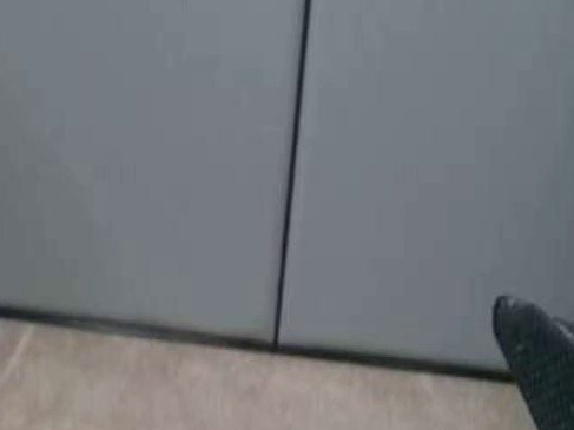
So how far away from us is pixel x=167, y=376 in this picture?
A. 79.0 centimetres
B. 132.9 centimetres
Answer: A.
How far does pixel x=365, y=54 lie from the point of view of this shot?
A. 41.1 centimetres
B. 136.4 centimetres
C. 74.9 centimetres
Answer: C.
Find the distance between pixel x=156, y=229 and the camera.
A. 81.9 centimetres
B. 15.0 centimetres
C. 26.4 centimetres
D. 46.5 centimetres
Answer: A.
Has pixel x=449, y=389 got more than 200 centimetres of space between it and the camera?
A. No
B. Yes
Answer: A.
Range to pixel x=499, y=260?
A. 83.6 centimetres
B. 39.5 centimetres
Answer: A.
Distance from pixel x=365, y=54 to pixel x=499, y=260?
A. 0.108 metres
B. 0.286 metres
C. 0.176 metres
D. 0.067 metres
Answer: B.
